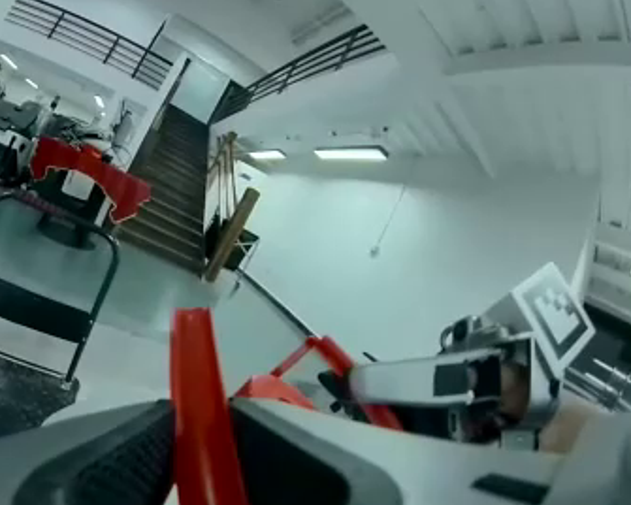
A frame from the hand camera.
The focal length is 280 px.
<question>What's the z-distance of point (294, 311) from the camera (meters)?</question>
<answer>It's about 3.918 m away.</answer>
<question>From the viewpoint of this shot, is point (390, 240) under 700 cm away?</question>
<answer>Yes.</answer>
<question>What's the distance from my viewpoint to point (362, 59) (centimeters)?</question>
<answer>About 307.3 cm.</answer>
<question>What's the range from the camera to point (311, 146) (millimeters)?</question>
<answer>It's roughly 4732 mm from the lens.</answer>
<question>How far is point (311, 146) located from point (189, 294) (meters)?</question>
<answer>About 3.366 m.</answer>
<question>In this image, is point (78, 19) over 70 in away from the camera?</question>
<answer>Yes.</answer>
